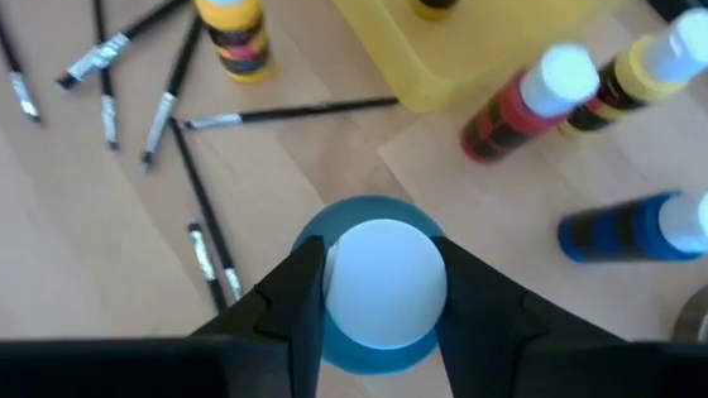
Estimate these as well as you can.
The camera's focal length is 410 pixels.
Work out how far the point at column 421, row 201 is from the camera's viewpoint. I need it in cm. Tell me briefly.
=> Maybe 26.7 cm.
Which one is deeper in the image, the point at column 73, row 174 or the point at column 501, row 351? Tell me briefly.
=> The point at column 73, row 174 sits farther back.
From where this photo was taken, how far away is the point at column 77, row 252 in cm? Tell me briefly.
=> Roughly 24.3 cm.
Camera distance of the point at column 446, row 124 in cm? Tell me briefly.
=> About 27.8 cm.
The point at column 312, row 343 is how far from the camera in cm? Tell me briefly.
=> 8.2 cm or so.
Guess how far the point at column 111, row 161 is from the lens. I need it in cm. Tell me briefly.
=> 25.4 cm from the camera.
